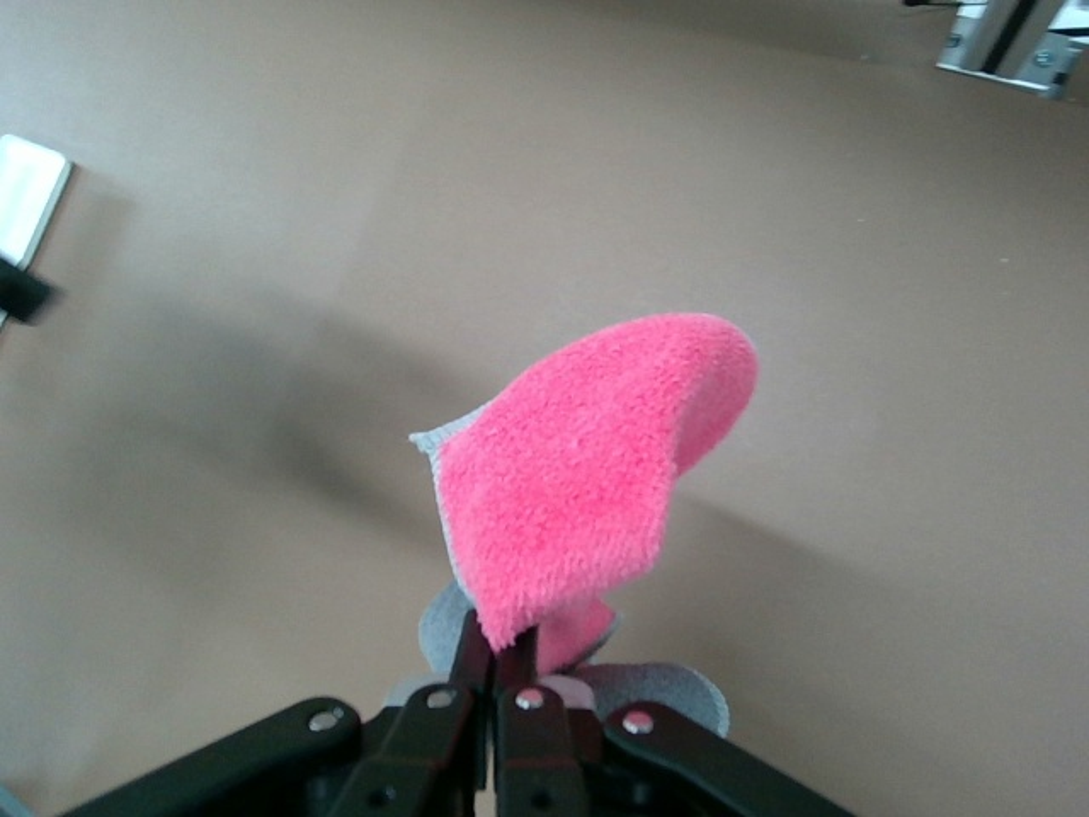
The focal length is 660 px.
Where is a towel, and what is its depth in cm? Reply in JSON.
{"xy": [587, 477], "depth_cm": 15.4}
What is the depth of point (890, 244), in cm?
47.7
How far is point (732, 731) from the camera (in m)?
0.456
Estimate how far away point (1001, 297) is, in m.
0.450
